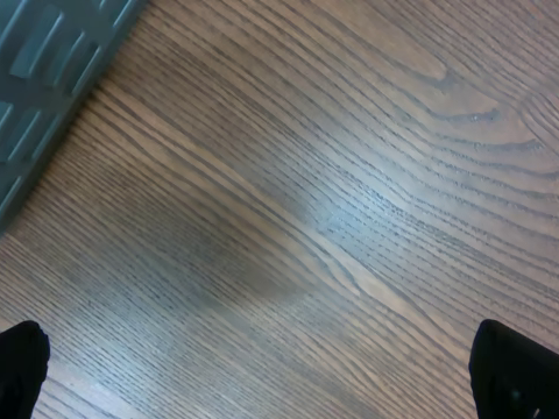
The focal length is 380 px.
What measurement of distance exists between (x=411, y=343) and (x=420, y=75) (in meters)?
0.165

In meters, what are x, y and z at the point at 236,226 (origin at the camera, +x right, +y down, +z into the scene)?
(-0.026, 0.010, 0.228)

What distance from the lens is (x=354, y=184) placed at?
0.231 meters

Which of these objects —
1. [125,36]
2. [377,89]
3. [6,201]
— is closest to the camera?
[6,201]

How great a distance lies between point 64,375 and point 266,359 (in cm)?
12.9

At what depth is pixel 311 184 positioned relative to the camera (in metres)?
0.229

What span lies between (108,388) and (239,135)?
0.590 feet

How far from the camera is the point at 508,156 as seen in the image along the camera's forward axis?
23.7 cm

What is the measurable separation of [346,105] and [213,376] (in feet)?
0.612

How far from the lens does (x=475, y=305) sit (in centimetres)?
24.5

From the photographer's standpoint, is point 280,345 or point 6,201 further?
point 280,345

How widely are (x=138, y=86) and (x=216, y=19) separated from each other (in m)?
0.060

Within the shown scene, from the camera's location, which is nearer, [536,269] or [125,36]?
[125,36]

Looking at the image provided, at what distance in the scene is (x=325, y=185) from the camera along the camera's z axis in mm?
230

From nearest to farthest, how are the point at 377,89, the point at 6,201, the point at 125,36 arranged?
1. the point at 6,201
2. the point at 125,36
3. the point at 377,89

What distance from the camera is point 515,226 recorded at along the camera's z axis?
242 millimetres

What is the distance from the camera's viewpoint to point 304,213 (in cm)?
23.1

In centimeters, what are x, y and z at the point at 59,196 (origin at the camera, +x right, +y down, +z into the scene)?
(-13.2, -0.8, 21.8)

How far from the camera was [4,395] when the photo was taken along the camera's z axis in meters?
0.073

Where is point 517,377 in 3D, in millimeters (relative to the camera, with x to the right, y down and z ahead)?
(48, 34, 80)

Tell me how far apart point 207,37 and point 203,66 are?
17 millimetres

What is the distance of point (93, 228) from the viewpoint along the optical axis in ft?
0.726

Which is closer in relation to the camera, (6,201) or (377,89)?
(6,201)
